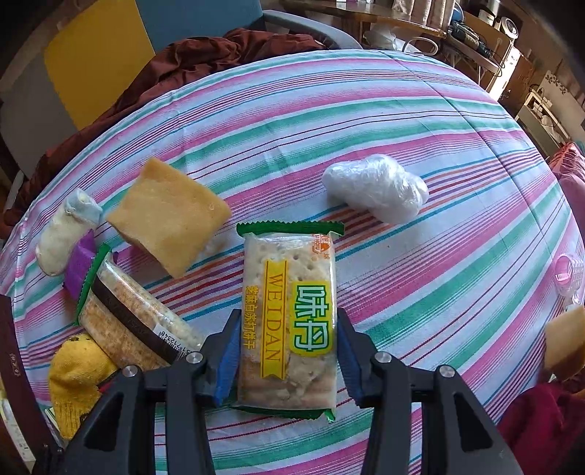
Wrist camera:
Operator: Is pixel (415, 300) farther from the camera than pixel (130, 291), or is it the other way around?
Robot: pixel (415, 300)
Operator: 5.3 cm — is pixel (382, 167) closer than that to the camera?
Robot: no
Operator: Tell me how far into the scene pixel (241, 154) sits, measured from the camera.
Robot: 16.5 cm
Operator: i need the depth for pixel (114, 133)
Robot: 19.9 cm
